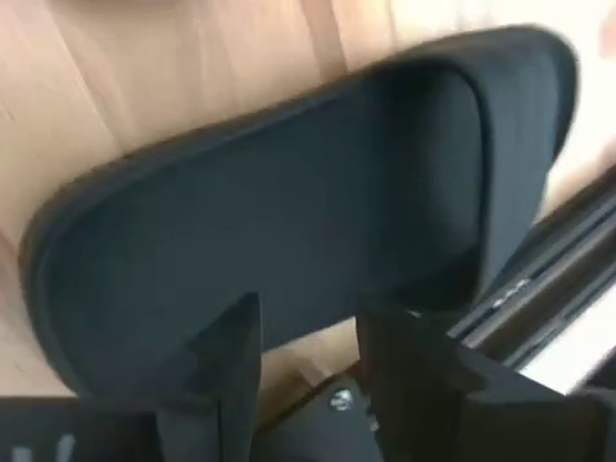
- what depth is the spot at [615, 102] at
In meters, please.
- 0.284 metres
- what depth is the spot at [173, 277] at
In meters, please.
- 0.147 metres
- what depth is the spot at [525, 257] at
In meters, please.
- 0.255 metres
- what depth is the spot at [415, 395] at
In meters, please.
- 0.075 metres
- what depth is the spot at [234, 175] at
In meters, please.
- 0.150 metres
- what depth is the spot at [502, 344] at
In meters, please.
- 0.258 metres
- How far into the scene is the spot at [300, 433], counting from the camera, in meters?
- 0.187 metres
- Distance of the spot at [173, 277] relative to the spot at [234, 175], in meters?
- 0.043 metres
